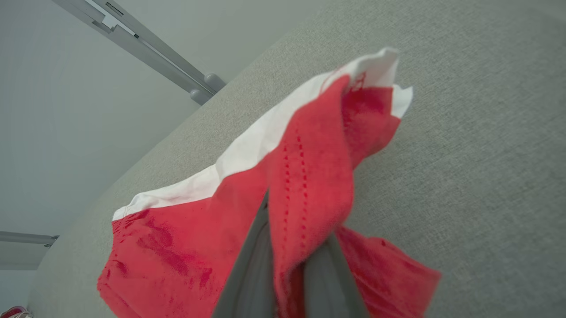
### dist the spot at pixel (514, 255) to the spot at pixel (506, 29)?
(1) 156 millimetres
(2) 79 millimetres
1

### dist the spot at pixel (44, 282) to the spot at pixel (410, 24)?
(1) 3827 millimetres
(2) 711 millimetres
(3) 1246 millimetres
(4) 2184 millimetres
2

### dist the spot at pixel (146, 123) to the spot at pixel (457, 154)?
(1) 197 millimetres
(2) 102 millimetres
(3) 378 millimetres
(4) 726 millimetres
4

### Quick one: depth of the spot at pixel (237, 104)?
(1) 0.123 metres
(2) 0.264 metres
2

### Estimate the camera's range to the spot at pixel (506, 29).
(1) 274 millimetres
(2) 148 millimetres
2

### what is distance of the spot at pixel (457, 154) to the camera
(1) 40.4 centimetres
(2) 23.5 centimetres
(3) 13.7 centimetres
3

